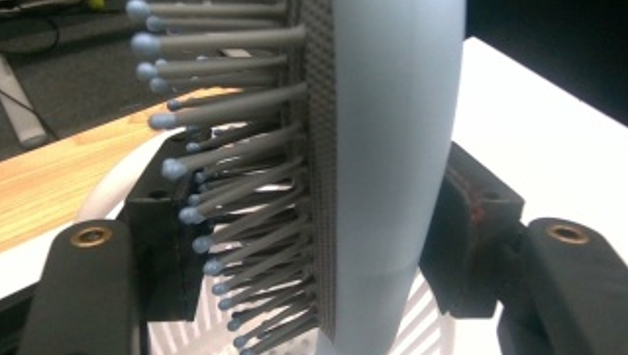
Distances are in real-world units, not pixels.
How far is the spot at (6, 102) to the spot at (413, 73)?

146.8cm.

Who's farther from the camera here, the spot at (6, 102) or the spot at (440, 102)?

The spot at (6, 102).

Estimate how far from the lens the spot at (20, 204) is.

27.9cm.

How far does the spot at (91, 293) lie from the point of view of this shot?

6.1cm.

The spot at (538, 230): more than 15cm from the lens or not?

Nope.

